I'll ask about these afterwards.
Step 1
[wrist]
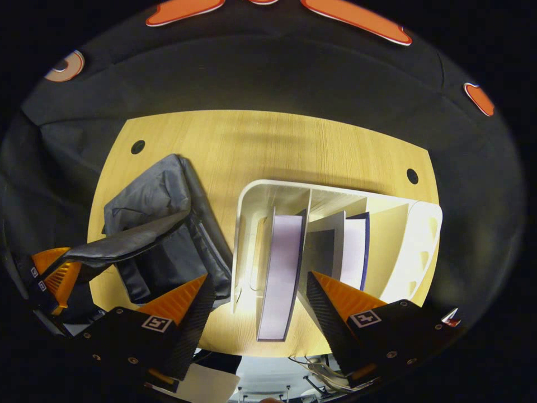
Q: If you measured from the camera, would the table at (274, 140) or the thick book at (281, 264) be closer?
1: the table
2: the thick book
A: 2
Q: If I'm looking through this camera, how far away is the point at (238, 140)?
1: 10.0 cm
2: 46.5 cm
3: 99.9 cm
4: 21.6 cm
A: 2
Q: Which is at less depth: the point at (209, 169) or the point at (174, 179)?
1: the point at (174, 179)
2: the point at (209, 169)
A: 1
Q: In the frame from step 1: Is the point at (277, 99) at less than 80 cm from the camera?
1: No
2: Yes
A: 2
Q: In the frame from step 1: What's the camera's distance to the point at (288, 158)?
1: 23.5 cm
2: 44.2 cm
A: 2
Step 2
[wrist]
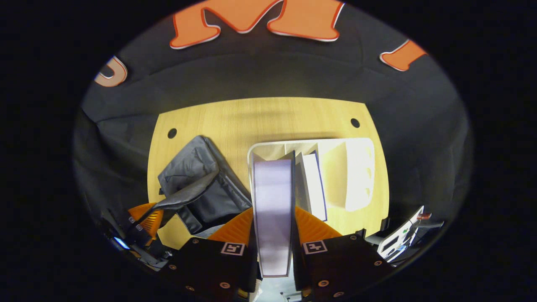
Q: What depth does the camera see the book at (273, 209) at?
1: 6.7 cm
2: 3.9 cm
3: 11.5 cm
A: 3
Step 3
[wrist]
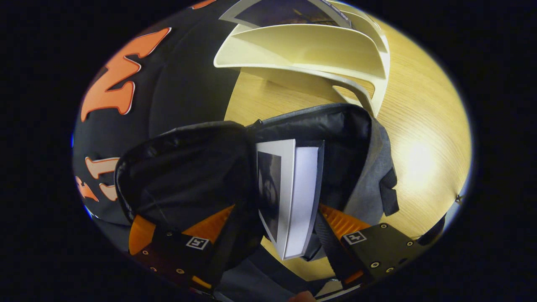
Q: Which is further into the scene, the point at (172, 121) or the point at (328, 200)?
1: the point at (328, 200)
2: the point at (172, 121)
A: 2
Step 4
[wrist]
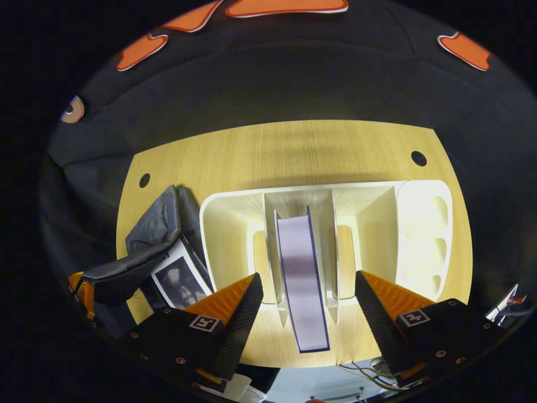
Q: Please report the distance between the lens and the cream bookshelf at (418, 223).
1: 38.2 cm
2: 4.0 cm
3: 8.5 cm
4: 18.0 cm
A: 4
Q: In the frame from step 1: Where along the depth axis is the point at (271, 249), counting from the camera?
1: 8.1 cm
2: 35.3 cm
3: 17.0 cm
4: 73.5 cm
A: 3
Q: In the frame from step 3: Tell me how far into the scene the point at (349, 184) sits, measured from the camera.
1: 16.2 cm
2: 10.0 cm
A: 1
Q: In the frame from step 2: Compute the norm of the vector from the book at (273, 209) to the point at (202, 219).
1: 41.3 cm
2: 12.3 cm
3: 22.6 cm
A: 1
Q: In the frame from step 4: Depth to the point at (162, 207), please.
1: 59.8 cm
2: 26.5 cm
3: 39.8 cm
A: 3
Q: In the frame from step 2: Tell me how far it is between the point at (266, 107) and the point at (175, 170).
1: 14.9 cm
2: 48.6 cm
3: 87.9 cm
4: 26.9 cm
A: 2
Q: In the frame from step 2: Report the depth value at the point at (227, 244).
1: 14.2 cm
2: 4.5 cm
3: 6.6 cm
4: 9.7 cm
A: 3
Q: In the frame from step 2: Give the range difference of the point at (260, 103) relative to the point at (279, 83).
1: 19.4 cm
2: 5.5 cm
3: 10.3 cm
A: 3
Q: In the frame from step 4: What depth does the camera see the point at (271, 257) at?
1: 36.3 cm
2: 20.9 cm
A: 2
